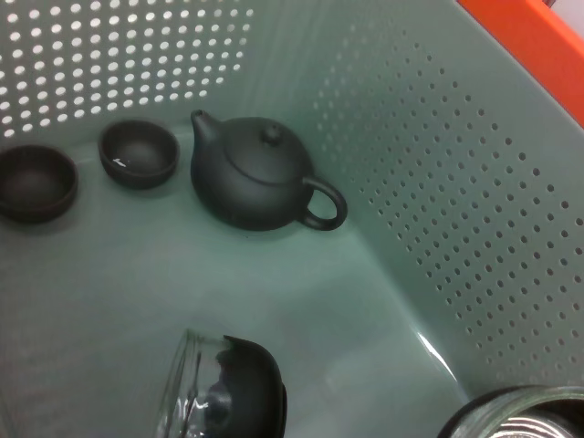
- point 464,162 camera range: 29 centimeters
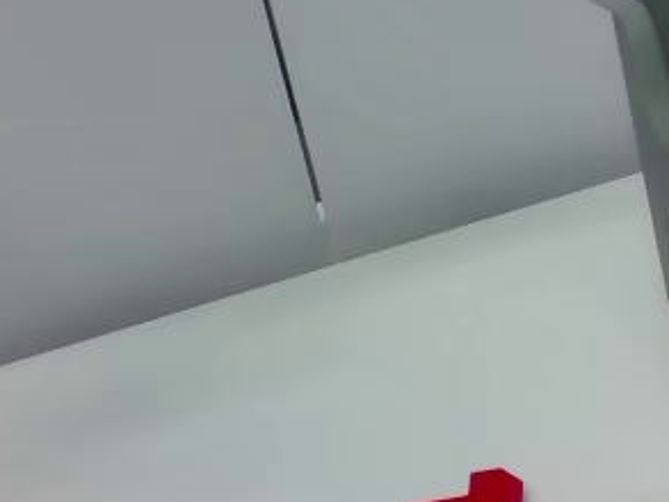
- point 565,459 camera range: 57 centimeters
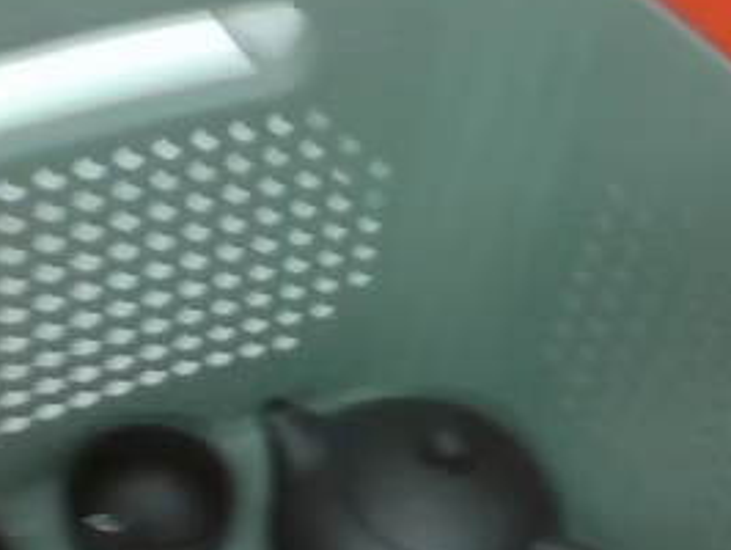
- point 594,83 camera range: 41 centimeters
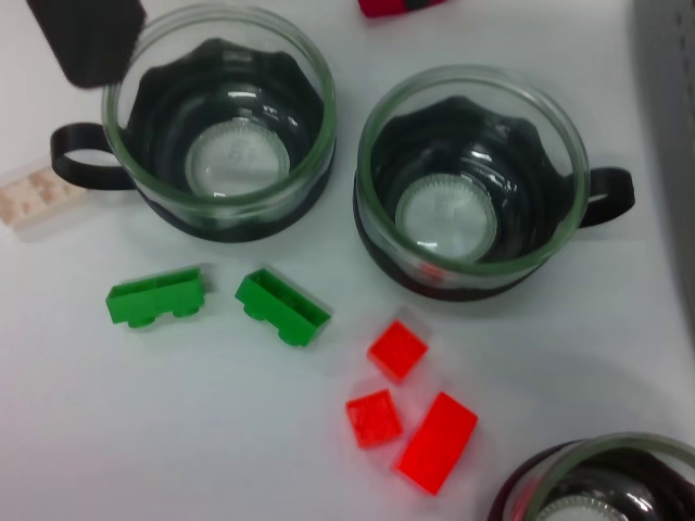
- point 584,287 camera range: 25 centimeters
